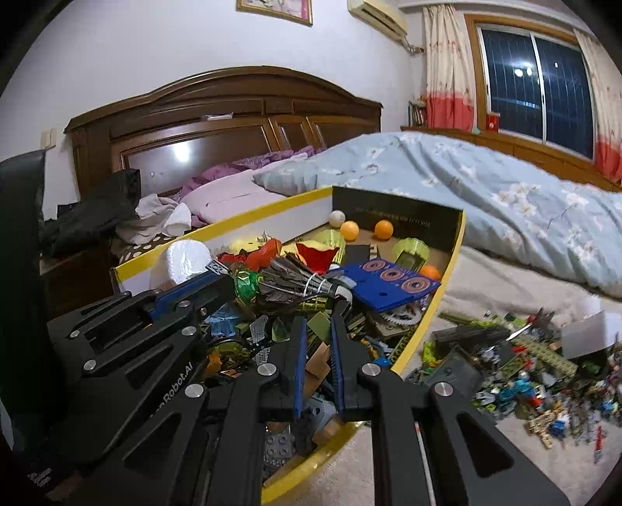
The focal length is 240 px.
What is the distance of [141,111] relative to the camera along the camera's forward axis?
625 mm

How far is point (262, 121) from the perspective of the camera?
100.6cm

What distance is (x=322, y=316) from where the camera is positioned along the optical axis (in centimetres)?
12.6

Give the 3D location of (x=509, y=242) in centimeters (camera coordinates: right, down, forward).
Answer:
(39.3, -3.7, 36.5)

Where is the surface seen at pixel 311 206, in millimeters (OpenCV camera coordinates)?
(-10, -121, 520)

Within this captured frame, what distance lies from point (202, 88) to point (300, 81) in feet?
1.961

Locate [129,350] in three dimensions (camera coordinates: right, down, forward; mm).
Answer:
(-74, 36, 68)

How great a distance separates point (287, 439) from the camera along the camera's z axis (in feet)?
0.358

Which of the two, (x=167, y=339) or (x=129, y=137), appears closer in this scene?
(x=167, y=339)

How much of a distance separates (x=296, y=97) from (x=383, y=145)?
70.1 cm

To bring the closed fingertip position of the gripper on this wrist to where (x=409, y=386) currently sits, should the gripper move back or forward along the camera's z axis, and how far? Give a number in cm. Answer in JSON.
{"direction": "back", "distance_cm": 5.8}

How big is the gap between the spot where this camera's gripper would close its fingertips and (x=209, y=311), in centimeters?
6.5

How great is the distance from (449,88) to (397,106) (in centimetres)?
61.0

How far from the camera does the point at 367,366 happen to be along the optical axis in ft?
0.258

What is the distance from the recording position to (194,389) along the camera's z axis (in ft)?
0.209

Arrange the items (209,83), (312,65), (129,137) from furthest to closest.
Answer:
1. (312,65)
2. (209,83)
3. (129,137)

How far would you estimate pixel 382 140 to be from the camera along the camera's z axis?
32.96 inches

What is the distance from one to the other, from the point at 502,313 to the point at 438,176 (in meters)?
0.490

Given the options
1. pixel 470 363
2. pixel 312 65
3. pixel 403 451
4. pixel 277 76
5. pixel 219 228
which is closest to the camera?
pixel 403 451

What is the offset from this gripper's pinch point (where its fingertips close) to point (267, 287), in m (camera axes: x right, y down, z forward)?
(-0.041, -0.015, 0.065)

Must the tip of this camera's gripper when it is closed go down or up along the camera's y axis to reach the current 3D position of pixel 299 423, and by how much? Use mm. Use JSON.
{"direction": "down", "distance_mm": 61}

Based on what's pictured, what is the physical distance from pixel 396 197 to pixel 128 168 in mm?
895

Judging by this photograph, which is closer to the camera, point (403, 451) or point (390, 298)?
point (403, 451)

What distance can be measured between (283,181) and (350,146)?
352 mm

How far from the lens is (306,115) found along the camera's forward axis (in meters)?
1.199

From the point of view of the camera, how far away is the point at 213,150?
85.2cm

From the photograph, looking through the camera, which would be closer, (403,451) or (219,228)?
(403,451)
